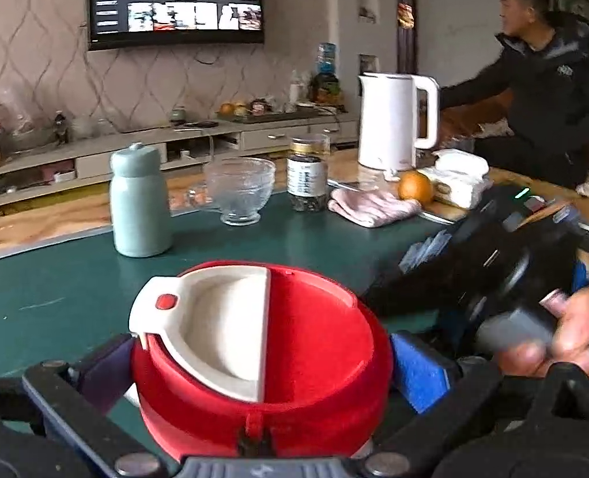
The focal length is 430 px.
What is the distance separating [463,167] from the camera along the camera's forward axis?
768 millimetres

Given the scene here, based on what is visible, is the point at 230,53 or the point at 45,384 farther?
the point at 230,53

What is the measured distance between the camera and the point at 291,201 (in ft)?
2.263

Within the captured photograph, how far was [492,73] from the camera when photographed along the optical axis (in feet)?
4.988

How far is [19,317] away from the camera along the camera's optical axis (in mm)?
375

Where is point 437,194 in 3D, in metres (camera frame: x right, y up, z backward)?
(0.269, 0.083, -0.772)

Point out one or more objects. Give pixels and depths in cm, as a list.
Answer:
- green bench (0, 314): 37.6 cm
- red container (265, 355): 12.4 cm

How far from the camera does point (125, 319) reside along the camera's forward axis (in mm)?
390

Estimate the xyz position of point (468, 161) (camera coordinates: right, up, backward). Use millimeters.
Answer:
(329, 144, -752)

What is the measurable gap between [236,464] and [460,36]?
4105 millimetres

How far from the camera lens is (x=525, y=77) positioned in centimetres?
132.8

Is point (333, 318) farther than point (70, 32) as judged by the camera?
No

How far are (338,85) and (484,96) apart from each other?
142.3cm

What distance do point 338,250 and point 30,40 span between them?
2.091 metres

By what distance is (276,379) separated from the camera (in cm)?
11.7

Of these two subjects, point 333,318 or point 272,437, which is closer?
point 272,437

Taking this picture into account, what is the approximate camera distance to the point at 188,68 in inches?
90.09

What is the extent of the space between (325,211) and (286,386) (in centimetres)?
57.8
